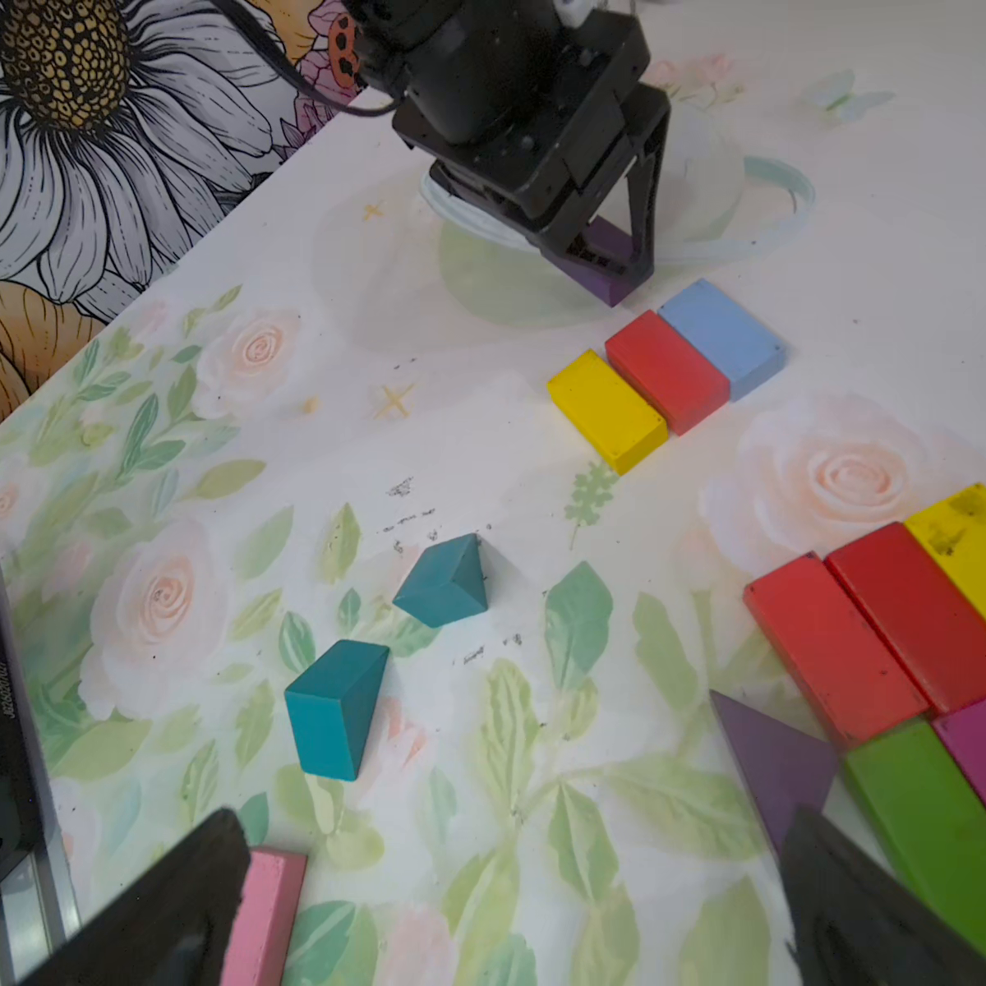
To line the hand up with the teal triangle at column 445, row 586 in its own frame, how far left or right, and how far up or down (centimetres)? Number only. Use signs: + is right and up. [-3.0, -4.6]
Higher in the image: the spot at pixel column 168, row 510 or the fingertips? The spot at pixel column 168, row 510.
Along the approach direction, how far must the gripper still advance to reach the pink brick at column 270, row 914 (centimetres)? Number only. 6.8
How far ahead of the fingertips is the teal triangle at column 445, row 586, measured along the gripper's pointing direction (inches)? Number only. 5.5
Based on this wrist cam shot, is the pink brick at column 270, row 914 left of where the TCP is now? Yes.
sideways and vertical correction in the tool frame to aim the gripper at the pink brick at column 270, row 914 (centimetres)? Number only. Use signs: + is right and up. [-9.7, -14.3]
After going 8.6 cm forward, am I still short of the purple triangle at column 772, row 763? No.
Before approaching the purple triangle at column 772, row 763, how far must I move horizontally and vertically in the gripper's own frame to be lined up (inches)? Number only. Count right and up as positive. [3.2, -2.2]
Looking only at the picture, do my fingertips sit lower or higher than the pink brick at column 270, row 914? Higher.
